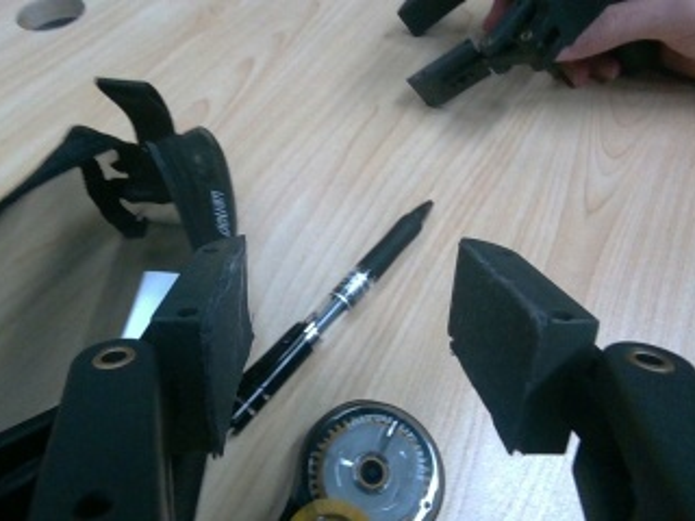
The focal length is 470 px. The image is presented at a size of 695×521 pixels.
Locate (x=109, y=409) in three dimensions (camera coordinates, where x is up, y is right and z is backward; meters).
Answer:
(-0.019, -0.031, -0.059)

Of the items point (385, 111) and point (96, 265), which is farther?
point (385, 111)

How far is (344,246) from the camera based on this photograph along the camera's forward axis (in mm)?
228

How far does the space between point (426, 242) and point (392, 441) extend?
10.1cm

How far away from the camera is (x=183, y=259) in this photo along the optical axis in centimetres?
21.8

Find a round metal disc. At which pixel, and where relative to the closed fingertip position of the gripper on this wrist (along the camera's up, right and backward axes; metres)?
(374, 472), offset (-0.063, 0.009, -0.045)

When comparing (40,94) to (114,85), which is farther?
(40,94)

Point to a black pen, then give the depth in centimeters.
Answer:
[342,298], 20.0 centimeters

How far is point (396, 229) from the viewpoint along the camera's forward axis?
22.3cm

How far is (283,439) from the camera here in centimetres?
17.6

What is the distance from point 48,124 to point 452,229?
24.0 centimetres

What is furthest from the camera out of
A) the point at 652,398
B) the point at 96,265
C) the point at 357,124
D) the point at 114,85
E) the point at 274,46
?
the point at 274,46

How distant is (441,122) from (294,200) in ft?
0.339

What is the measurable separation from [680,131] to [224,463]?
0.986 feet

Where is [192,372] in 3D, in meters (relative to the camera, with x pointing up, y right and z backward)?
(-0.018, -0.025, -0.075)

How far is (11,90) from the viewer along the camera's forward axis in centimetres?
28.2

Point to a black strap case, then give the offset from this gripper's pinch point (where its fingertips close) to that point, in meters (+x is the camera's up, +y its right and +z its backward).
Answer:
(190,189), offset (0.031, -0.051, -0.036)

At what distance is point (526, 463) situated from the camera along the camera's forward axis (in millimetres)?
178

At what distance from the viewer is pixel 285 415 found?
7.13 inches

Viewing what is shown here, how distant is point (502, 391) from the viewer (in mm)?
88
